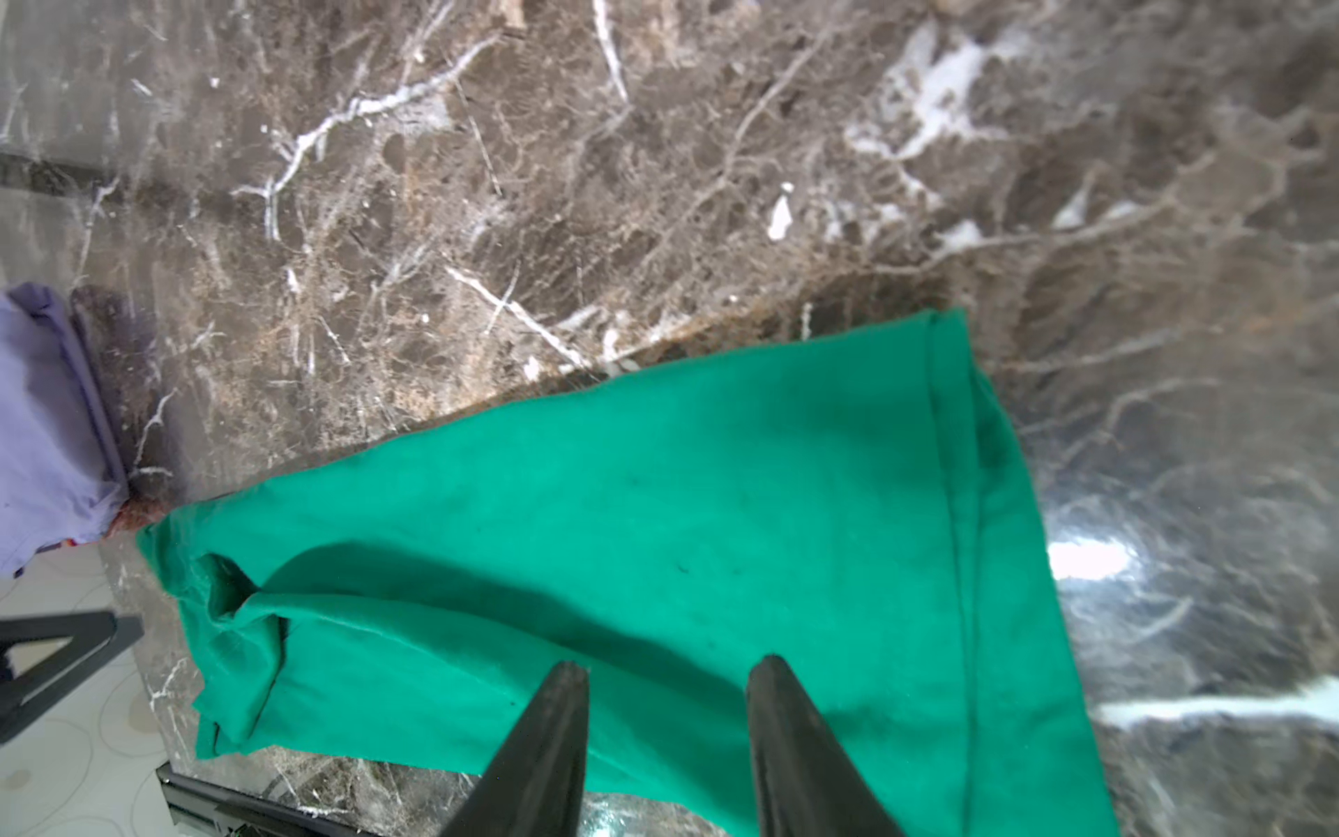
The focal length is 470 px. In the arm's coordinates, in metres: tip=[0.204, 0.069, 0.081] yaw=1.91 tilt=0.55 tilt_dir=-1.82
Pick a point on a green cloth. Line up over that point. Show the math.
Green cloth: pixel (690, 518)
Going straight down, the gripper lands at: (762, 552)
Gap right in the image ~ -0.026 m
Gap up in the image ~ 0.006 m
Image right, in the arm's axes = (cos(yaw), sin(yaw)) = (cos(1.91), sin(1.91)) = (-0.333, 0.943)
Image up, in the arm's axes = (-sin(yaw), cos(yaw)) = (-0.943, -0.333)
Move = gap right * image right + gap up * image up = -0.026 * (-0.333, 0.943) + 0.006 * (-0.943, -0.333) = (0.003, -0.027) m
New position = tip + move = (0.204, 0.069) + (0.003, -0.027) = (0.207, 0.042) m
Length of the move = sqrt(0.003**2 + (-0.027)**2) = 0.027 m
Lined up before the move (within 0.02 m)? 0.027 >= 0.02, so no
